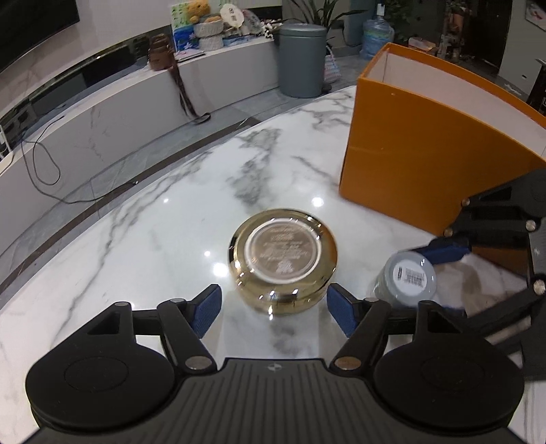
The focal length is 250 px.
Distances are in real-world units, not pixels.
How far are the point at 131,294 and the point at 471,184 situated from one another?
0.284m

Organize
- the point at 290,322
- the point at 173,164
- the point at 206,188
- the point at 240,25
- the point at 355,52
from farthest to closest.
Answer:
the point at 355,52
the point at 240,25
the point at 173,164
the point at 206,188
the point at 290,322

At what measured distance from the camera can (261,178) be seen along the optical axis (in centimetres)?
25.4

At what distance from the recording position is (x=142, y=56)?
98.7cm

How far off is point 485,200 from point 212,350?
0.212 metres

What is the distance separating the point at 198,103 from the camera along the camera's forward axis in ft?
3.568

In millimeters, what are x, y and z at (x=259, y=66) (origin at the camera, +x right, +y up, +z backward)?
(-77, 853, -1159)

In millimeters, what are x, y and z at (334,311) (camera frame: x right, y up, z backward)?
(33, -46, -131)

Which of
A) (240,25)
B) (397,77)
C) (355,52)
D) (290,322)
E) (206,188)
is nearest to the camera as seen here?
(290,322)

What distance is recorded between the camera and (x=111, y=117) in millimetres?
837

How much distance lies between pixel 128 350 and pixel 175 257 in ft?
0.492

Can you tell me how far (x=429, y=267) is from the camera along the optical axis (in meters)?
0.145

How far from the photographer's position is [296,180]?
251 mm

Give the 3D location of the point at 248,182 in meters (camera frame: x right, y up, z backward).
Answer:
(-0.025, 0.045, -0.251)

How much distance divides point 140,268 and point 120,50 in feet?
4.338

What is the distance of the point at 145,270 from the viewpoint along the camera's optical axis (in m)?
0.195

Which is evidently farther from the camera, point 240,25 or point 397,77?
point 240,25

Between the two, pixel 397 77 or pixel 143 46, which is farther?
pixel 143 46

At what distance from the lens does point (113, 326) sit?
0.248 feet

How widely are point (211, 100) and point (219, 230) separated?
1.132 meters

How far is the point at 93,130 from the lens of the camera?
81.2 centimetres

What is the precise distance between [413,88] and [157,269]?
384 mm

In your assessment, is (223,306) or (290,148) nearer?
(223,306)
